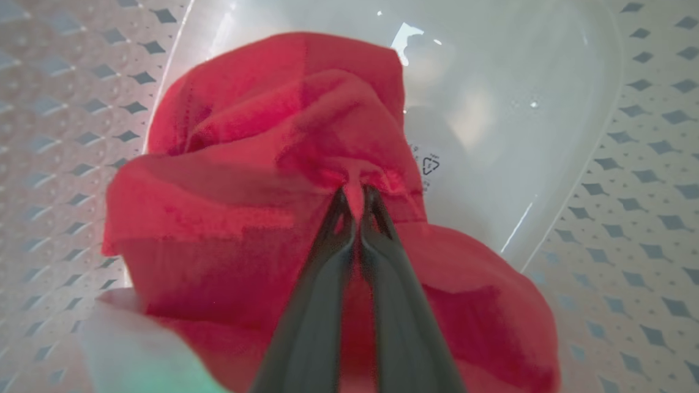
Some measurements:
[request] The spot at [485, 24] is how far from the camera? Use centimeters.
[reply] That's 14.2 centimeters.
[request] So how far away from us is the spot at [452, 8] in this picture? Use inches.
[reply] I'd estimate 5.5 inches.
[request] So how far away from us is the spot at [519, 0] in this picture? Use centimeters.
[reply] The spot at [519, 0] sits about 13.7 centimeters away.
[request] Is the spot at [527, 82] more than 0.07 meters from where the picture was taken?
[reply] yep
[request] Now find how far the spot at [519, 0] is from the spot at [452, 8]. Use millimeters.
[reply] Around 32 millimeters, point to point.
